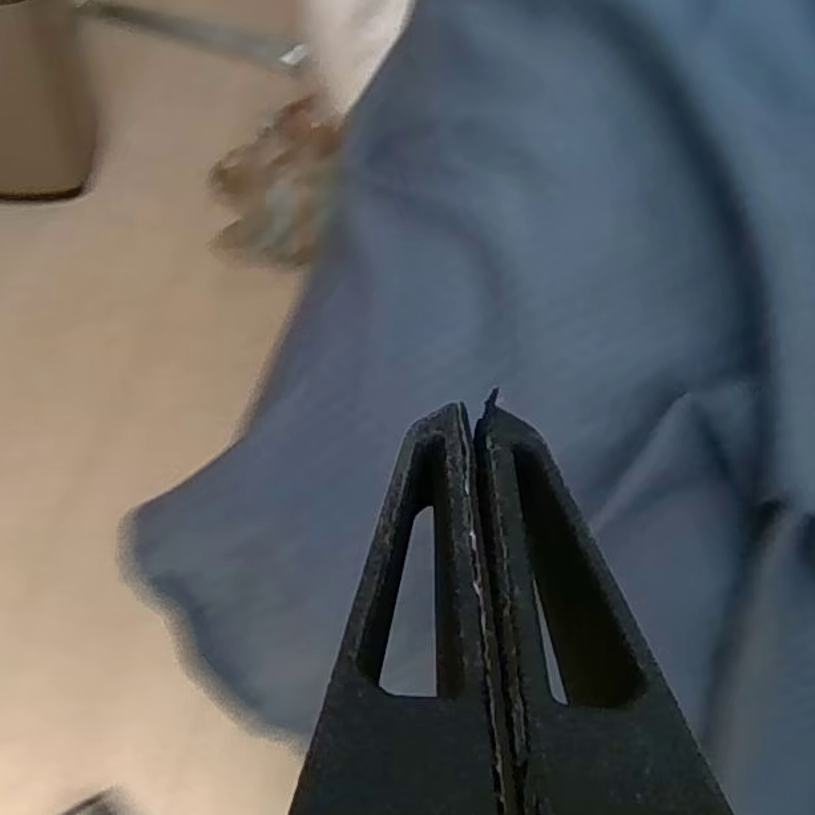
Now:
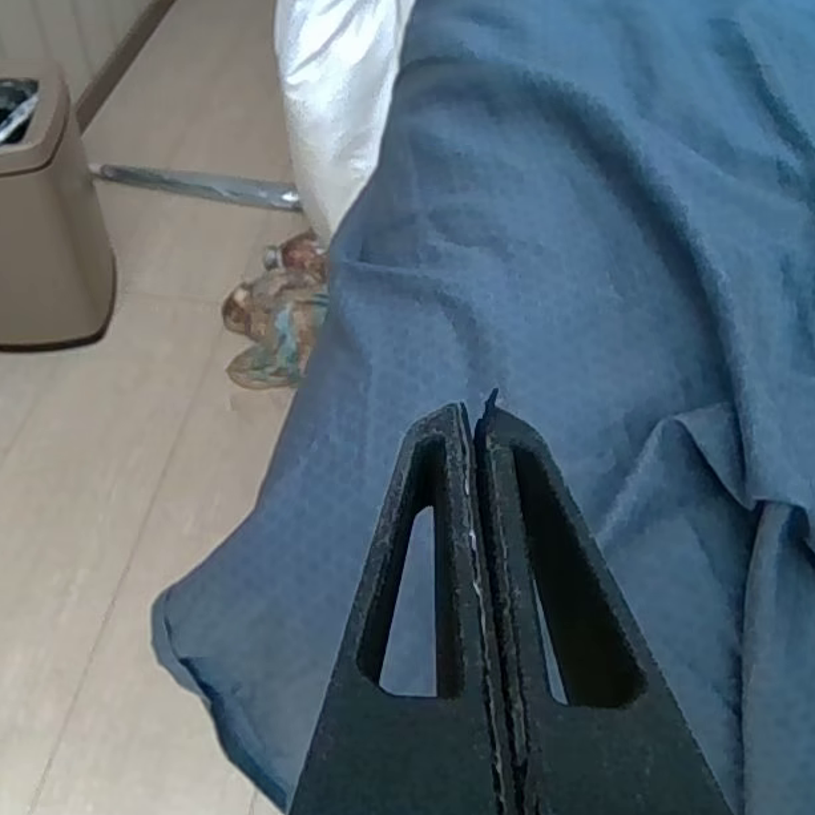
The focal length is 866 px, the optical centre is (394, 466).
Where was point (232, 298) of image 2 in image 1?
[221, 166]
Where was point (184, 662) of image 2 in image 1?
[153, 582]
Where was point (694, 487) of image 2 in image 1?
[705, 471]
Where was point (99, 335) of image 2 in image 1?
[78, 191]
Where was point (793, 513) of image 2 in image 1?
[804, 520]
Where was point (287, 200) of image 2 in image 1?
[287, 62]
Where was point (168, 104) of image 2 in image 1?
out of view
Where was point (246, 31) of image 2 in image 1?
out of view
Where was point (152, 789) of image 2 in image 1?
[110, 666]
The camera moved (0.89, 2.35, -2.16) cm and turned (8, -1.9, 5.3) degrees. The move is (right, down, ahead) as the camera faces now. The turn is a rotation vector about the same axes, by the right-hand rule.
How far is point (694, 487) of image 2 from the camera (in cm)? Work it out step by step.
In image 1: (705, 471)
Lens distortion: small
Corrected for the turn = (705, 471) rotated by (-8, 1.9, -5.3) degrees = (745, 563)
Shift in y = 563 − 487 = 76 px
Pixels from centre = 563 − 466 = 97 px
Depth = (focal length × move down − pixels from centre × move ahead) / shift = (866 × 2.35 − 97 × (-2.16)) / 76 = (2035.1 − (-209.52)) / 76 = 2244.62 / 76 = 29.5 cm
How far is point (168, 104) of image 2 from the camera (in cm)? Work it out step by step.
In image 1: out of view, so can't triangulate
Estimated depth ≈ 173.3 cm
